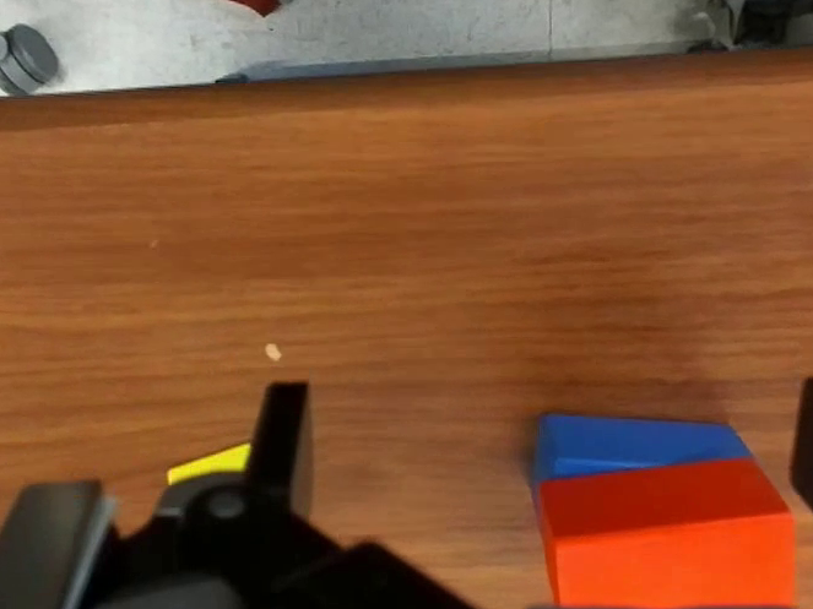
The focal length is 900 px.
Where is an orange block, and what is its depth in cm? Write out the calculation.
Pixel: (672, 543)
Edge pixels: (543, 539), (793, 531)
Apparent size = √((793 - 543)² + (539 - 531)²) = 250 px
Physical size ≈ 6.4 cm
Depth = focal length · physical size / apparent size = 900 · 6.4 / 250 = 23.0 cm
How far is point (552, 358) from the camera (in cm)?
28.1
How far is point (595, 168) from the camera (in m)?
0.262
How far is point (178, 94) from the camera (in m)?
0.266
